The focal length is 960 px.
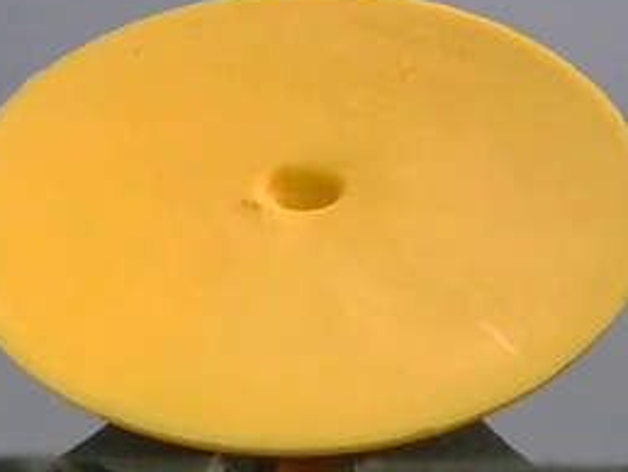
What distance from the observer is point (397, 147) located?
0.107m

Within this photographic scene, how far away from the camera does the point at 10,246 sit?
9.6 cm

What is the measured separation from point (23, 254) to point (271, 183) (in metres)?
0.027

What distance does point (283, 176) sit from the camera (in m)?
0.106

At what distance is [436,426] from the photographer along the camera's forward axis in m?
0.084

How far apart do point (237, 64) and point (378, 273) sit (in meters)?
0.039

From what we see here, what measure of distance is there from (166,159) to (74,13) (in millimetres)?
630

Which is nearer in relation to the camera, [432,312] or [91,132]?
[432,312]

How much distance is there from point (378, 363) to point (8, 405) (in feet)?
2.329

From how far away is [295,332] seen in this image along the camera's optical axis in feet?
0.286

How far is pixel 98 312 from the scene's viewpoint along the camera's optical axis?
0.090 meters

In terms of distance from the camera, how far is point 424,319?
8.9 centimetres

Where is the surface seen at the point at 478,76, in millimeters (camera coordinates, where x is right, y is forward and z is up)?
(20, 116, 20)

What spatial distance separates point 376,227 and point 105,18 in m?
0.630

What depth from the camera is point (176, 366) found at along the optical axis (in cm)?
8.5

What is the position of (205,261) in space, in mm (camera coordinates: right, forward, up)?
(-10, 95, -2)

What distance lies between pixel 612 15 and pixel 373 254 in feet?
1.703

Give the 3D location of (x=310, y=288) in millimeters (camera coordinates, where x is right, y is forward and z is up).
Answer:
(0, 92, -5)

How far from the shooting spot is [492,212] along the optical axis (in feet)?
0.324
